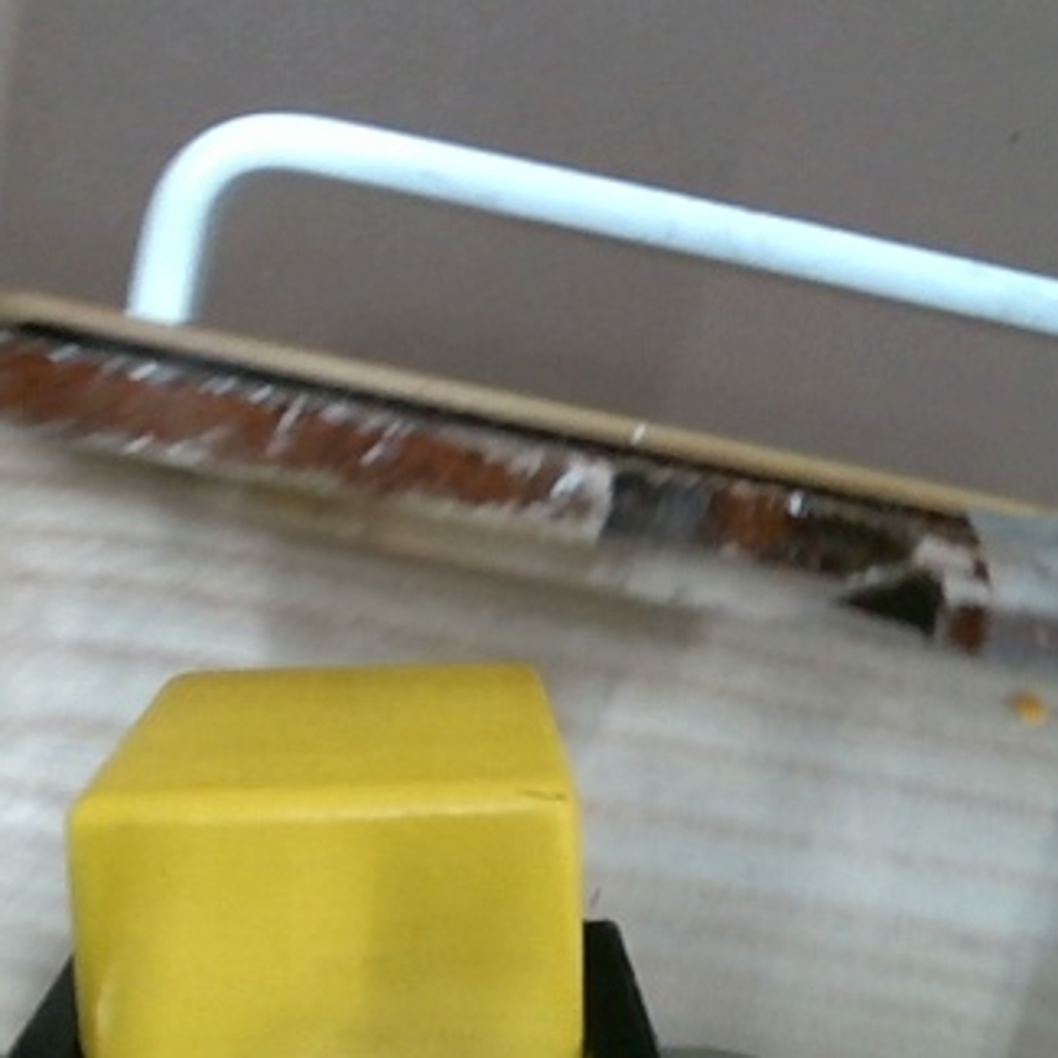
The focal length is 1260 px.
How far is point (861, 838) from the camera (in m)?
0.215
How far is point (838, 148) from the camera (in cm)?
30.3
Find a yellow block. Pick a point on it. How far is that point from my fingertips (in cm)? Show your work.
Where the fingertips would meet: pixel (351, 981), depth: about 16.4 cm
Yellow block: pixel (330, 857), depth: about 12.2 cm
Ahead = object depth - fingertip depth = 12.2 - 16.4 = -4.2 cm
Right of the fingertips: about 0.1 cm
Down from the fingertips: about -2.7 cm
Distance = sqrt(ahead^2 + right^2 + down^2) = sqrt((-4.2)^2 + 0.1^2 + (-2.7)^2) = 5.0 cm
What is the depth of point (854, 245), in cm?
16.7
